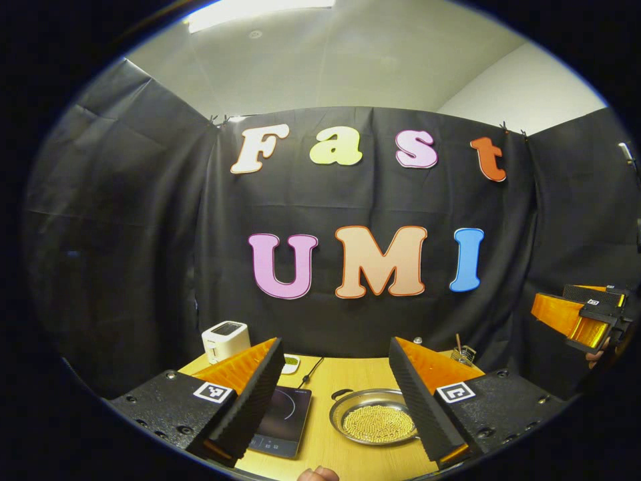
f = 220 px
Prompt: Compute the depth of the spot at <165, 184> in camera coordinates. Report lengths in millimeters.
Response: It's 746mm away.

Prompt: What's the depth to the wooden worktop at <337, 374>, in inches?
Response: That's 25.0in.

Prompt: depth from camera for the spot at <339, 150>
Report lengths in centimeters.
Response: Maybe 82.3cm.

